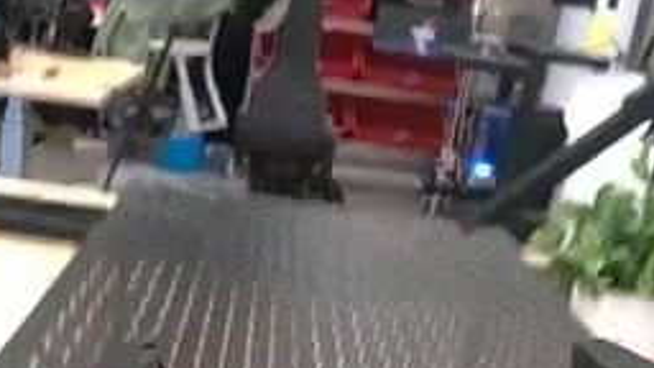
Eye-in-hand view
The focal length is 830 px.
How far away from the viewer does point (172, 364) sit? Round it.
Seen from the camera, point (172, 364) lies at a depth of 0.25 metres.

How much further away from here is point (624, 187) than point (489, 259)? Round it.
The front-to-back separation from point (489, 259) back to point (624, 187) is 0.21 metres.

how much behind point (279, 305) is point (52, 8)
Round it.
Point (52, 8) sits deeper in the scene than point (279, 305), by 2.02 metres.

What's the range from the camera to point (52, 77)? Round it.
The camera is separated from point (52, 77) by 2.10 metres.

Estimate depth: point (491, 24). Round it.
Seen from the camera, point (491, 24) lies at a depth of 4.70 metres.

